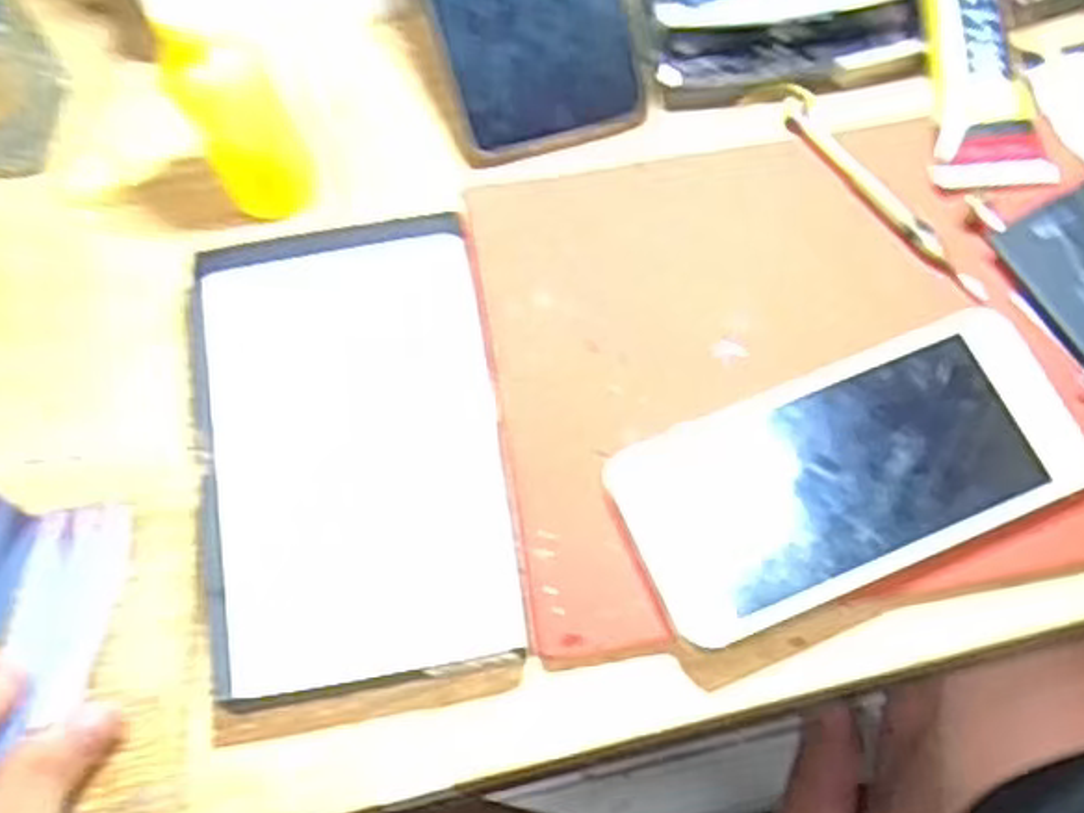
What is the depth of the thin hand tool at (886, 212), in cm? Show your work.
Edges: (784, 97), (983, 304)
Physical size parallel to the image plane ~ 11.0 cm
Size in the image = sqrt((983 - 784)**2 + (304 - 97)**2) = 287 px
Focal length ~ 1120 px
Distance from the camera = focal length * physical size / size in the image = 1120 * 11.0 / 287 = 42.9 cm
